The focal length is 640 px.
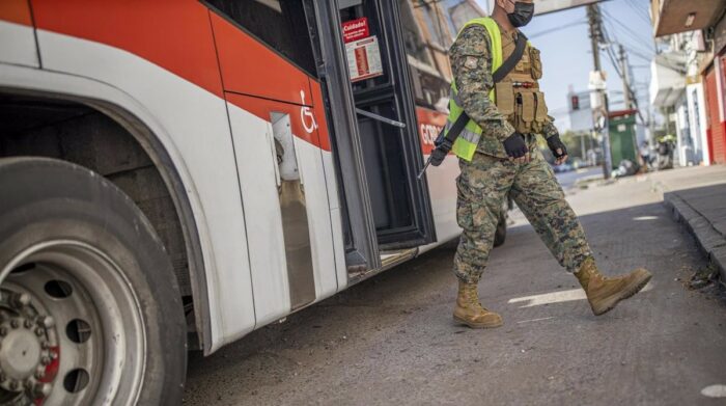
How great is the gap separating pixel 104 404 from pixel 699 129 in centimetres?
2326

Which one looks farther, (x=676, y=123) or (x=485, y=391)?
(x=676, y=123)

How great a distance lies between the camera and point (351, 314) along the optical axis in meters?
4.66

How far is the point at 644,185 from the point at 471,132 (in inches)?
562

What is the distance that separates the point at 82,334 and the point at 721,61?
16483 millimetres

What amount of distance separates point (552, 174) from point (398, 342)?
52.4 inches

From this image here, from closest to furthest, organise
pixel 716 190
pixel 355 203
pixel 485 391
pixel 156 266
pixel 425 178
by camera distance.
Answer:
1. pixel 156 266
2. pixel 485 391
3. pixel 355 203
4. pixel 425 178
5. pixel 716 190

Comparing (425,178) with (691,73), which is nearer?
(425,178)

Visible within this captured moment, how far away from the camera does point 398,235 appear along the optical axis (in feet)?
16.6

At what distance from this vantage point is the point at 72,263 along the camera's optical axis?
2021mm

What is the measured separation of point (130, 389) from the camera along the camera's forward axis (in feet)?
6.93

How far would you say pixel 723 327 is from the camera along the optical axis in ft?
10.3

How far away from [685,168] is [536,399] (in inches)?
809

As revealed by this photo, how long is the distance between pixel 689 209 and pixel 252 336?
211 inches

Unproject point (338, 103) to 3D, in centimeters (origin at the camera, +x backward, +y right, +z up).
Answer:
(-379, -14, 59)

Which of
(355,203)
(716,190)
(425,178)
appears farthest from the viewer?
(716,190)

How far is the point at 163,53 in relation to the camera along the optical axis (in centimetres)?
241

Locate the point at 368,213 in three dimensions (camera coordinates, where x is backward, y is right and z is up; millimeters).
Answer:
(-3877, 34, -62)

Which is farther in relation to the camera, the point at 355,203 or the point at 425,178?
the point at 425,178

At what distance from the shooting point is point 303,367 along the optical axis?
3.44 m

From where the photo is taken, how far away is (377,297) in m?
5.23

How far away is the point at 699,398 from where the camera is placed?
233cm

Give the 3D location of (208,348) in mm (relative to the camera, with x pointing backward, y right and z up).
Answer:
(-2473, -591, -557)
